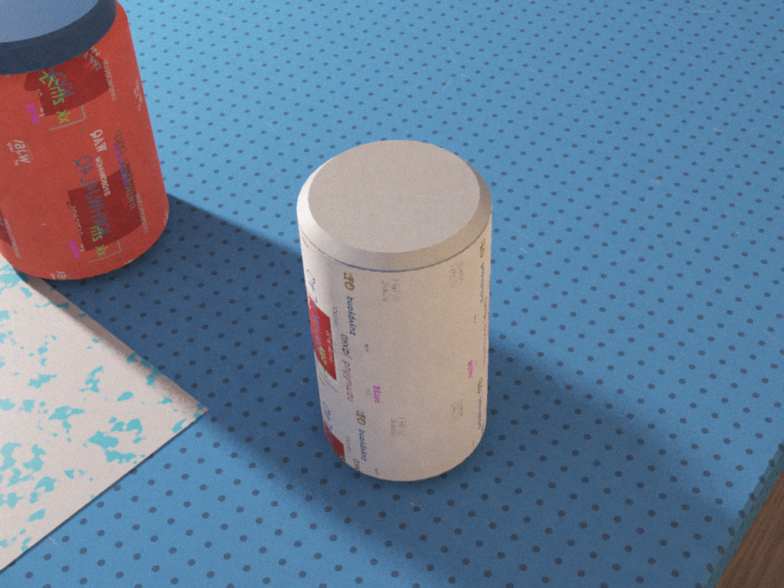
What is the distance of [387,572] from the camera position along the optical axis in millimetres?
452

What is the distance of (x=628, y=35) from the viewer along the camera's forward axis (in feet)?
2.260

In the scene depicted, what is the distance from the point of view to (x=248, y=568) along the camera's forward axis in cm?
45.5

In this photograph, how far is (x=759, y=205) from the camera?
0.585 meters

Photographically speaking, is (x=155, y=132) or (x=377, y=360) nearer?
(x=377, y=360)

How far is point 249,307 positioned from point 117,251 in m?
0.065

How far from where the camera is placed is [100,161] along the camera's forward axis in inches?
20.53

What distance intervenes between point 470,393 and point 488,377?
0.061 meters

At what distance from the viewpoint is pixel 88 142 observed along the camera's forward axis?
512 mm

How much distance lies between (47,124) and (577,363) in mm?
239

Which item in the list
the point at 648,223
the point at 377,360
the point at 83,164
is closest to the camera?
the point at 377,360

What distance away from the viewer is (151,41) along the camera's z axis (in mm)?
703

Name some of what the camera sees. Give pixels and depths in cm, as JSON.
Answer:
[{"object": "can", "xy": [399, 305], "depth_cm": 40.6}]

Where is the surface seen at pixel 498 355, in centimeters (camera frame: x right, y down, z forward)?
(4.5, 2.6, 52.5)

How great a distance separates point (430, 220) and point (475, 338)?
2.16 inches

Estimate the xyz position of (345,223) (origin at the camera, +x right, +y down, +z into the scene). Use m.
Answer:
(-0.015, -0.023, 0.405)

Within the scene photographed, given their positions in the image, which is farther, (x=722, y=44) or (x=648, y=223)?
(x=722, y=44)

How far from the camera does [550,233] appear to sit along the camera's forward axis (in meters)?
0.577
